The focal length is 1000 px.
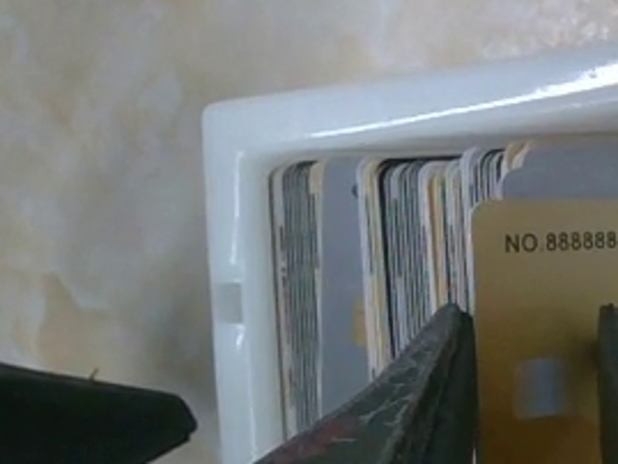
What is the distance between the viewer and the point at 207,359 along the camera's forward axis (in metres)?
0.294

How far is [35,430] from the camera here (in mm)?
275

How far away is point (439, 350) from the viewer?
122mm

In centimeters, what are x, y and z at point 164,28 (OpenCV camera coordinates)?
(-3.9, -5.9, 30.2)

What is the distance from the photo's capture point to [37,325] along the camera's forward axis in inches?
13.33

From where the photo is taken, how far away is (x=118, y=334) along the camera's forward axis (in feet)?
1.038

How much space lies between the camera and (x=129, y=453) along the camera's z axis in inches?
11.19

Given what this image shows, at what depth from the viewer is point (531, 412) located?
0.436 ft

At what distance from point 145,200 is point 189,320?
0.038 m

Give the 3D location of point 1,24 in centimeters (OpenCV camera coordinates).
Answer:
(-9.4, -6.7, 34.7)

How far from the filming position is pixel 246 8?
0.925ft

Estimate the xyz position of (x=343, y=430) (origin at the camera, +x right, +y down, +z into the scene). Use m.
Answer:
(0.004, 0.019, 0.098)

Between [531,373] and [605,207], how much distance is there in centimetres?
2.6

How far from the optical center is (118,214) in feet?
1.035

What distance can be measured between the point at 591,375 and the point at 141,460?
0.176 m
